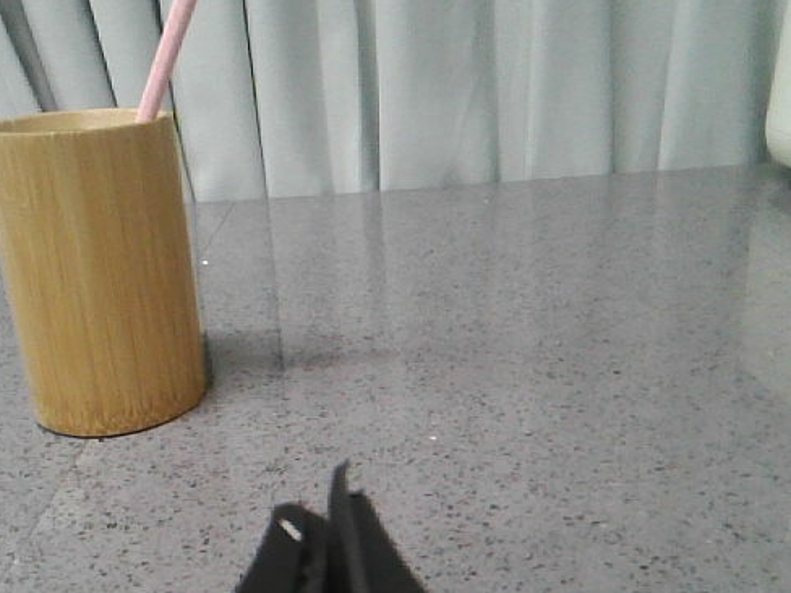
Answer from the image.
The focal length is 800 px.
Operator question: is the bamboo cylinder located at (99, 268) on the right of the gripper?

No

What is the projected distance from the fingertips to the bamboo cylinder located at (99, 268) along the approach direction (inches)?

8.4 inches

